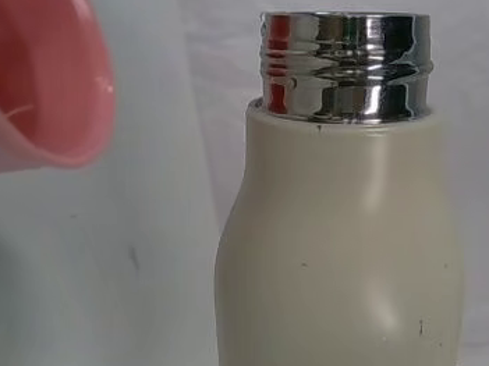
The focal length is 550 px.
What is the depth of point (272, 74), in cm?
12.1
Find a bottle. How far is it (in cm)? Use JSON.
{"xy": [340, 259], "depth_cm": 12.0}
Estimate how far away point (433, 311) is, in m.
0.129
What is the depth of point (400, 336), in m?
0.125
